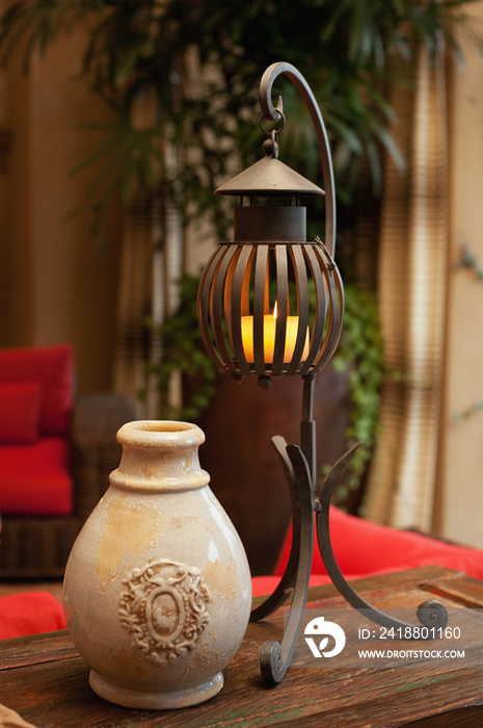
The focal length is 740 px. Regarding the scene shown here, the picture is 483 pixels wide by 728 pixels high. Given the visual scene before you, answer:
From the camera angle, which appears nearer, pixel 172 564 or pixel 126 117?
pixel 172 564

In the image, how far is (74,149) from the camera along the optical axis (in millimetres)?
4379

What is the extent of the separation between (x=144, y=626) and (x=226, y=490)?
1873 millimetres

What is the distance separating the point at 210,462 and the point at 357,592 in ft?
4.86

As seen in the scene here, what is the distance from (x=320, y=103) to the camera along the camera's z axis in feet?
8.16

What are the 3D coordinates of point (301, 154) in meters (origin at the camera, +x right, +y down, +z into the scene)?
(0.20, -0.71, 2.50)

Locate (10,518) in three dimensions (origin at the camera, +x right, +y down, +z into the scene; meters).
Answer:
(-0.82, 0.55, 2.63)

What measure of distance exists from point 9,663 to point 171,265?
9.48 ft

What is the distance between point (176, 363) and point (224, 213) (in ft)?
2.26

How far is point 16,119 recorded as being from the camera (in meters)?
4.74

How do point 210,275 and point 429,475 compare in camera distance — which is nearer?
point 210,275

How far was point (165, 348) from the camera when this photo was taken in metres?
3.46

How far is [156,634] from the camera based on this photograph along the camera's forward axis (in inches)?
30.0

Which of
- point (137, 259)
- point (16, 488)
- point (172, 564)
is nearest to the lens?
point (172, 564)

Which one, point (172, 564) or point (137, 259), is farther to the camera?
point (137, 259)

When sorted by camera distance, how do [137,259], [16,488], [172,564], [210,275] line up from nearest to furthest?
[172,564], [210,275], [16,488], [137,259]

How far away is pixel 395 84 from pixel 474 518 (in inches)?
65.3

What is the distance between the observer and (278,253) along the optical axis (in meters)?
0.91

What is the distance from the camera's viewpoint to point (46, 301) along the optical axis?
174 inches

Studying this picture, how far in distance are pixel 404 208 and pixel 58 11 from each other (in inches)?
84.8

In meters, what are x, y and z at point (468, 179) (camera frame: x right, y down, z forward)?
(0.84, -0.68, 2.71)

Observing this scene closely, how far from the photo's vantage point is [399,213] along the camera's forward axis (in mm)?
2766

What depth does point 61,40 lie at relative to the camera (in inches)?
168
